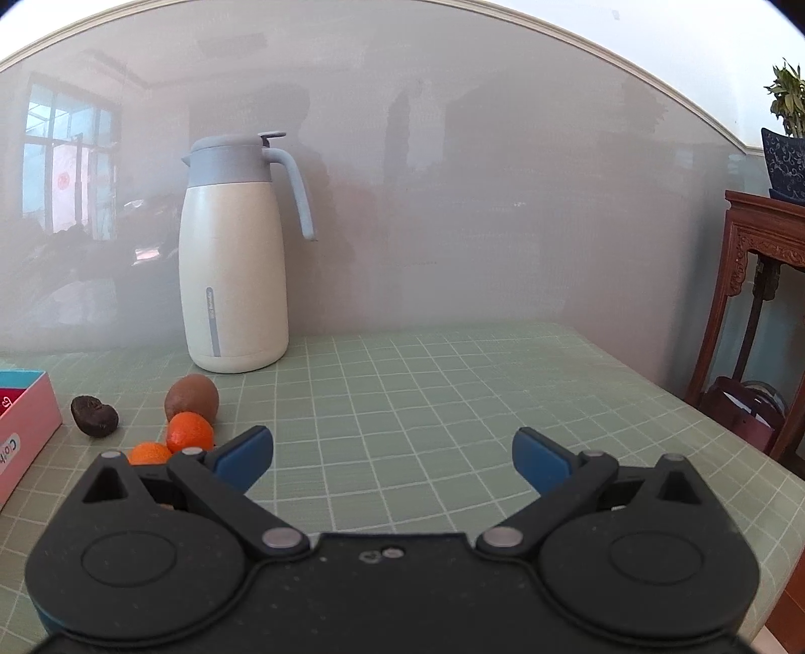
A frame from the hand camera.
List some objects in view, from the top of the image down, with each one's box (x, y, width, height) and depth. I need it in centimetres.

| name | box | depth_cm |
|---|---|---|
| white thermos jug | [179, 132, 136, 241] | 35.4 |
| brown kiwi | [164, 374, 55, 50] | 27.3 |
| dark purple fruit | [70, 395, 49, 44] | 24.9 |
| orange tangerine | [166, 412, 48, 41] | 23.4 |
| orange tangerine | [128, 442, 44, 23] | 20.5 |

